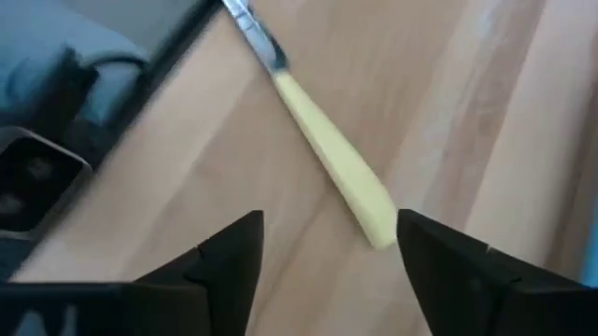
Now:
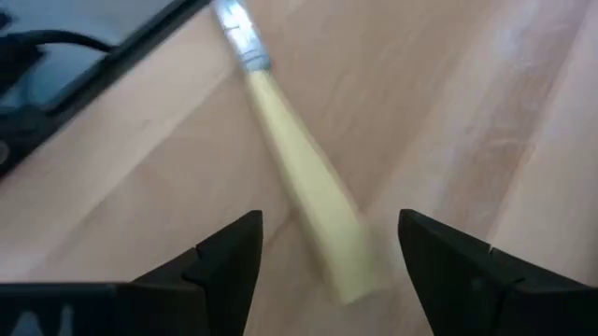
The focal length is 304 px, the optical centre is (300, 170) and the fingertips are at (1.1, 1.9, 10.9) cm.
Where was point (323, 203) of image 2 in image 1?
[350, 179]
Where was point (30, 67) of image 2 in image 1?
[92, 86]
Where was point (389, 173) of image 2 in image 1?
[398, 148]
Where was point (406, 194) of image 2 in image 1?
[414, 163]
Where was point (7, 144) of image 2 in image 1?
[85, 159]
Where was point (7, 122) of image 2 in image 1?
[83, 141]
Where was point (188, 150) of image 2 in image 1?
[235, 147]
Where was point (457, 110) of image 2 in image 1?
[447, 88]
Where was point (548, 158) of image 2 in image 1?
[519, 122]
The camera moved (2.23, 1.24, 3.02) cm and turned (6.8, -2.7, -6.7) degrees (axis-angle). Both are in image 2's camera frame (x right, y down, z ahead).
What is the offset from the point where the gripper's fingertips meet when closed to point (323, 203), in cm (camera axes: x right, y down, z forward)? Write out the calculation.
Same point in image 1: (350, 179)
Lens distortion: small
Without the rotation = (350, 179) rotated by (-6.8, 2.7, 6.7) degrees = (362, 222)
Shift in x = 362 - 323 = 39 px
Pixels from centre = 362 - 300 = 62 px
Depth = (focal length * move right - pixels from centre * move ahead) / shift = (304 * 2.23 - 62 * 3.02) / 39 = (677.92 - 187.24) / 39 = 490.68 / 39 = 12.6 cm
Right of the camera = (x - centre x) * depth / focal length = (323 - 300) * 12.6 / 304 = 1.0 cm
Down from the camera = (y - centre y) * depth / focal length = (203 - 170) * 12.6 / 304 = 1.4 cm
From the fingertips = (right, down, depth) - fingertips = (1.0, 1.4, 12.6) - (1.1, 1.9, 10.9) = (-0.1, -0.5, 1.7) cm
Between the fingers? no
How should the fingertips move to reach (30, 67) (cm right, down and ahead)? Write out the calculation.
Same point in image 1: (92, 86)
Lens distortion: small
Without the rotation = (92, 86) rotated by (-6.8, 2.7, 6.7) degrees = (126, 104)
Shift in x = 126 - 30 = 96 px
Pixels from centre = 126 - 300 = -174 px
Depth = (focal length * move right - pixels from centre * move ahead) / shift = (304 * 2.23 - (-174) * 3.02) / 96 = (677.92 - (-525.48)) / 96 = 1203.4 / 96 = 12.5 cm
Right of the camera ~ -11.3 cm
Down from the camera ~ -4.3 cm
From the fingertips = (right, down, depth) - fingertips = (-11.3, -4.3, 12.5) - (1.1, 1.9, 10.9) = (-12.4, -6.2, 1.6) cm
Between the fingers? no
